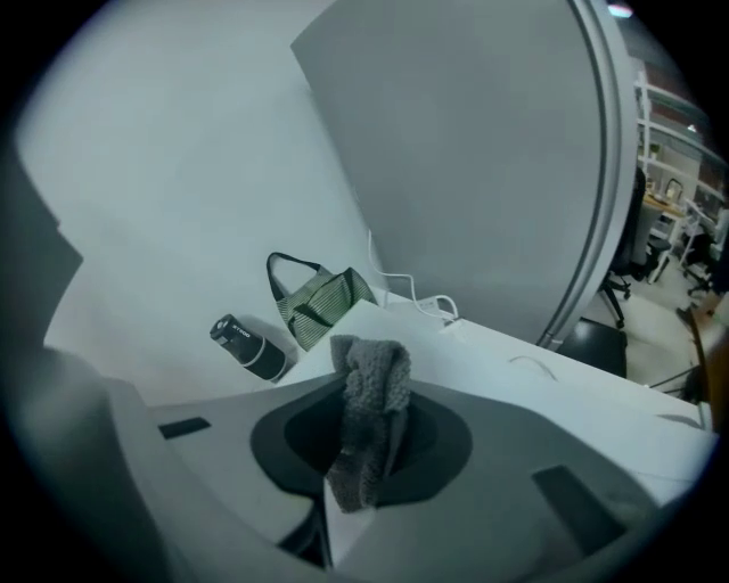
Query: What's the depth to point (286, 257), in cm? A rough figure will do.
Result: 41 centimetres
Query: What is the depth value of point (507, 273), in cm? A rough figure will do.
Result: 30 centimetres
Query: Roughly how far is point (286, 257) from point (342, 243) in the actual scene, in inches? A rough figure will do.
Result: 7 inches
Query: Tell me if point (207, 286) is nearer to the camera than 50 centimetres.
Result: yes
